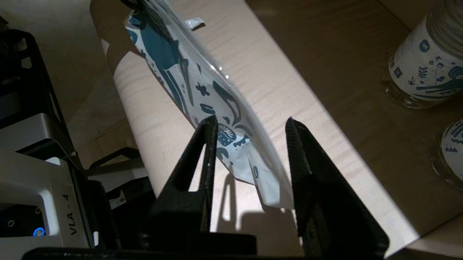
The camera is 24cm above the table.
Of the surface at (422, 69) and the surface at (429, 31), the surface at (429, 31) is higher.
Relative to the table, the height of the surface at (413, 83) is 4cm.
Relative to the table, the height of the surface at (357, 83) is 0cm.
